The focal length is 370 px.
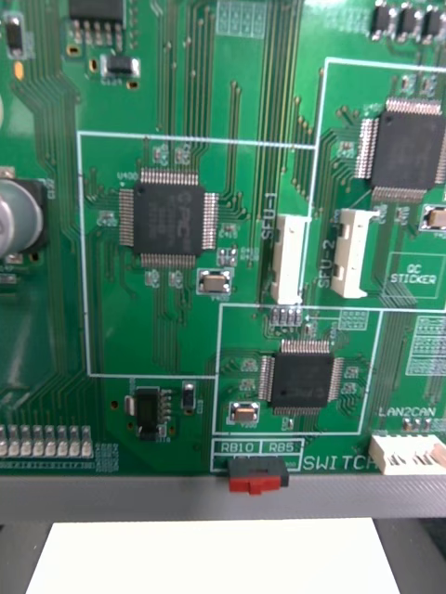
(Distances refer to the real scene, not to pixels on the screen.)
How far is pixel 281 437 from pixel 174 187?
1.79 inches

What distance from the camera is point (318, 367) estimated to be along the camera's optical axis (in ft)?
0.19

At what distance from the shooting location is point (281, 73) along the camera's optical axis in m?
0.05

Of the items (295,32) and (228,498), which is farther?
(228,498)

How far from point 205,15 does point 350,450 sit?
7.1cm

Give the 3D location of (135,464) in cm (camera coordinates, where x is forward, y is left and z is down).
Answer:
(6.4, 1.4, 2.9)

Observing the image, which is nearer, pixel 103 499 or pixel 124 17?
pixel 124 17

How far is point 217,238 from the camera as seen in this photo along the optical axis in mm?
53

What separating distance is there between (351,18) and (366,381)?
0.05 meters

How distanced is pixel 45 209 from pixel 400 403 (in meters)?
0.07

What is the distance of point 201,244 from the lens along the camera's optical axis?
0.05 metres

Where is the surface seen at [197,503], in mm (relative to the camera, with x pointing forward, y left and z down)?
(67, 4, 38)

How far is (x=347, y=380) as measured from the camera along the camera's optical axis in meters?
0.06

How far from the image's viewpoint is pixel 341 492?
0.224 ft

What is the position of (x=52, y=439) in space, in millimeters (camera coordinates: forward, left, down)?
(61, 28, 24)

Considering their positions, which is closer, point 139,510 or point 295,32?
point 295,32

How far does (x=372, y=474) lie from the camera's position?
0.07 meters

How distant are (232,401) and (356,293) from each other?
0.087ft

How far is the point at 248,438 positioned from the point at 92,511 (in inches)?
1.26

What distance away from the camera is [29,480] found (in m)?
0.06

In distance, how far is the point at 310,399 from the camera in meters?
0.06
